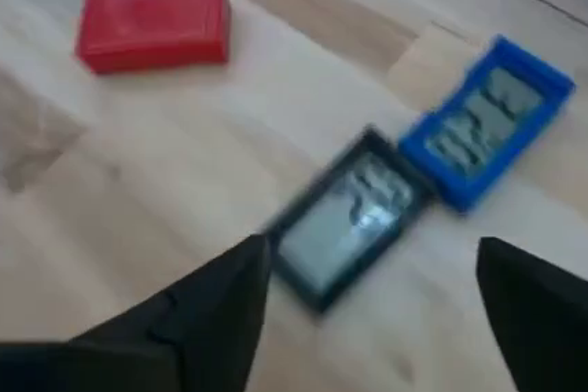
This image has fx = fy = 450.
[request] Would a robot that believes the red block @ (157,26) is further right than the black-framed digital clock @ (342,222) in this view be mistaken?
[reply] yes
[request] If someone at the camera is told to take the rightmost of the two, which do they pick, the black-framed digital clock or the red block @ (157,26)?
[reply] the black-framed digital clock
